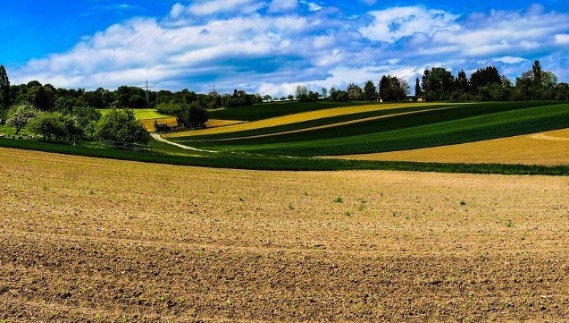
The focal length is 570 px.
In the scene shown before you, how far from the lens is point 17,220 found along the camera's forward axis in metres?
15.1

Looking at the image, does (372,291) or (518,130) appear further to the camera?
(518,130)

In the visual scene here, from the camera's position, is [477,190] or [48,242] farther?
[477,190]

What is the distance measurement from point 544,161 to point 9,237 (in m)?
43.3

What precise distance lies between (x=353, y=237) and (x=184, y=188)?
13.3 meters

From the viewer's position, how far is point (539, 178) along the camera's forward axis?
120 feet

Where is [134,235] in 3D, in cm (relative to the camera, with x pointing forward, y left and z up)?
(1442, 378, -187)

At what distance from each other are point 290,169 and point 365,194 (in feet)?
55.8

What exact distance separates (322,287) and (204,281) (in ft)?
7.93

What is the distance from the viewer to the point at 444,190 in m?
30.1

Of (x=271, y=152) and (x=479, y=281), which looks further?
(x=271, y=152)

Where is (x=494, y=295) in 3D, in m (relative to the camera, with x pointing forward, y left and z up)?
(11.14, -4.13, -2.64)

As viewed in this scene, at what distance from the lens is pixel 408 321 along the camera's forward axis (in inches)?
400

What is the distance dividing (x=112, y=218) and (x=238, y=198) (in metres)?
8.12

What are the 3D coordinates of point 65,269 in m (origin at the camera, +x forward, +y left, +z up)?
(11.78, 4.50, -2.22)

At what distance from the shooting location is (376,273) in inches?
480

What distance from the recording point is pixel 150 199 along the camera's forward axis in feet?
71.4

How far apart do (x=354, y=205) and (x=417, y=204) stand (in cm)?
270

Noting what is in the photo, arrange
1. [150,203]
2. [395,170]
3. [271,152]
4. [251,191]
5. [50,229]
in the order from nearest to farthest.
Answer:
[50,229]
[150,203]
[251,191]
[395,170]
[271,152]

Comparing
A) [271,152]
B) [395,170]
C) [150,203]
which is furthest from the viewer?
[271,152]

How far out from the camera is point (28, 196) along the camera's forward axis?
19.4 meters

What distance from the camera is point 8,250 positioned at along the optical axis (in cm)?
1246

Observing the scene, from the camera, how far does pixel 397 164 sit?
48.3 metres
